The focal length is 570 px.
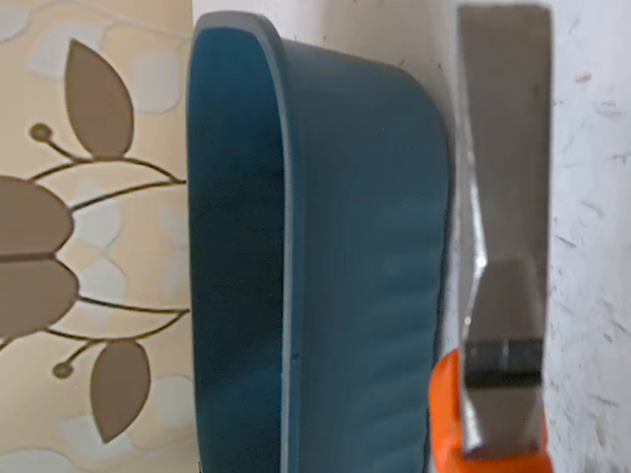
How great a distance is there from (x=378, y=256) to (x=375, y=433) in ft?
0.22

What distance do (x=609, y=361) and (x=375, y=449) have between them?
10.5 centimetres

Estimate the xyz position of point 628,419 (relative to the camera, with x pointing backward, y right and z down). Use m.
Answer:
(-0.133, 0.082, 0.046)

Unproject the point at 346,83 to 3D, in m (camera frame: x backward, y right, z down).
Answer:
(-0.188, 0.012, -0.046)

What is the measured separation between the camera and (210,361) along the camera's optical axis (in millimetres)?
359

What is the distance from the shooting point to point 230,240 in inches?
13.72

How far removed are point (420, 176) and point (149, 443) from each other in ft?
2.19

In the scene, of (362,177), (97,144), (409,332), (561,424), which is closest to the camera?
(561,424)

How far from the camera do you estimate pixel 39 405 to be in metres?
0.72

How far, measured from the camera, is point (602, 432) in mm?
142

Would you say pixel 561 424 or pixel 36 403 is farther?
pixel 36 403

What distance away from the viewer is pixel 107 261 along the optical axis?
2.368 ft

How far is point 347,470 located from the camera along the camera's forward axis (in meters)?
0.21

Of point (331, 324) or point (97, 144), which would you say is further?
point (97, 144)

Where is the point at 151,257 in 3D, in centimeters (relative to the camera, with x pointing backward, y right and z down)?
(-73.6, -17.4, 2.4)

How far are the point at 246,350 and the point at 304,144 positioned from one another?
0.695ft

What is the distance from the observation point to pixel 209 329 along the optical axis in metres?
0.35

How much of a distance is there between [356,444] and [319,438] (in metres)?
0.02

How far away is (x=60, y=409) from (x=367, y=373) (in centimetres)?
61.3

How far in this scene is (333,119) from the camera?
0.18 m

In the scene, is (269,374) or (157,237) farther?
(157,237)

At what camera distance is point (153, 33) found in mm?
701

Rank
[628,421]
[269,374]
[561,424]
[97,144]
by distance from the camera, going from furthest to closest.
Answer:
[97,144] → [269,374] → [561,424] → [628,421]
